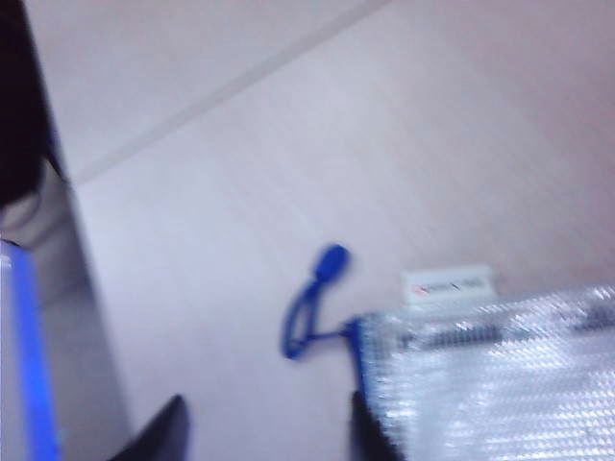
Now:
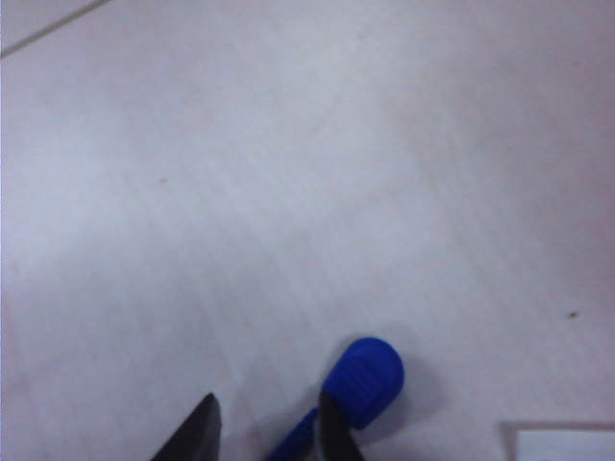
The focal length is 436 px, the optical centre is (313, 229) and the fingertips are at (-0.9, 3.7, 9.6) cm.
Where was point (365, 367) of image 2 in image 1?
[328, 257]
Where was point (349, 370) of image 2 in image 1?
[322, 259]
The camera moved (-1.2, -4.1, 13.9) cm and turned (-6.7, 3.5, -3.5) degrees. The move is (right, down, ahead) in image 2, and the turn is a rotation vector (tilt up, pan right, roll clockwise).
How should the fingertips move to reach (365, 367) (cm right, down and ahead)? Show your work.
Same point in image 1: (328, 257)
Lens distortion: small
Corrected for the turn = (328, 257) rotated by (6.7, -3.5, 3.5) degrees = (301, 206)
Disparity in y = 206 - 367 = -161 px
Pixels from centre = 206 - 229 = -23 px
Depth = (focal length * move down - pixels from centre * move ahead) / disparity = (436 * (-4.1) - (-23) * 13.9) / (-161) = (-1787.6 - (-319.7)) / (-161) = -1467.9 / (-161) = 9.1 cm
Right of the camera = (x - centre x) * depth / focal length = (365 - 313) * 9.1 / 436 = 1.1 cm
Down from the camera = (y - centre y) * depth / focal length = (367 - 229) * 9.1 / 436 = 2.9 cm
From the fingertips = (right, down, depth) - fingertips = (1.1, 2.9, 9.1) - (-0.9, 3.7, 9.6) = (2.0, -0.8, -0.5) cm
If I closed now, would that point be between the fingertips? yes
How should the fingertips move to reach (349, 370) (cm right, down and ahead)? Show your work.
Same point in image 1: (322, 259)
Lens distortion: small
Corrected for the turn = (322, 259) rotated by (6.7, -3.5, 3.5) degrees = (295, 208)
Disparity in y = 208 - 370 = -162 px
Pixels from centre = 208 - 229 = -21 px
Depth = (focal length * move down - pixels from centre * move ahead) / disparity = (436 * (-4.1) - (-21) * 13.9) / (-162) = (-1787.6 - (-291.9)) / (-162) = -1495.7 / (-162) = 9.2 cm
Right of the camera = (x - centre x) * depth / focal length = (349 - 313) * 9.2 / 436 = 0.8 cm
Down from the camera = (y - centre y) * depth / focal length = (370 - 229) * 9.2 / 436 = 3.0 cm
From the fingertips = (right, down, depth) - fingertips = (0.8, 3.0, 9.2) - (-0.9, 3.7, 9.6) = (1.7, -0.7, -0.4) cm
If I closed now, would that point be between the fingertips? yes
